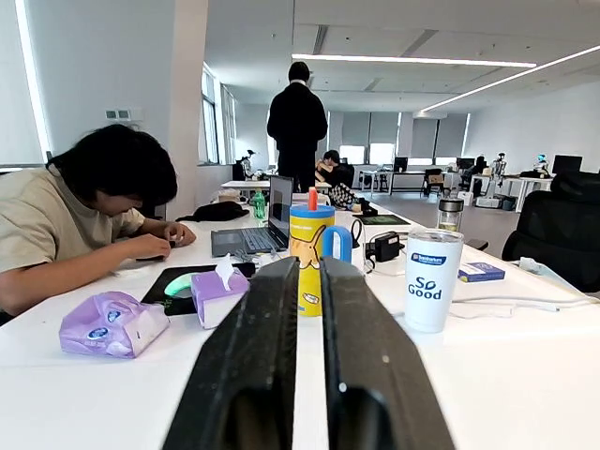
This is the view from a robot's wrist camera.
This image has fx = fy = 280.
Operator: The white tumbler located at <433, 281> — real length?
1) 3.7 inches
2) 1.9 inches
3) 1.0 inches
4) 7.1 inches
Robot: 4)
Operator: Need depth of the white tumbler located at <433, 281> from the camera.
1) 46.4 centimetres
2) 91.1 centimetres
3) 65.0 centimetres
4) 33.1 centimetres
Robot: 1)
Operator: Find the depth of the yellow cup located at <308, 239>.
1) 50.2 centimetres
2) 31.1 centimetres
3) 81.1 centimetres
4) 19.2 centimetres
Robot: 1)
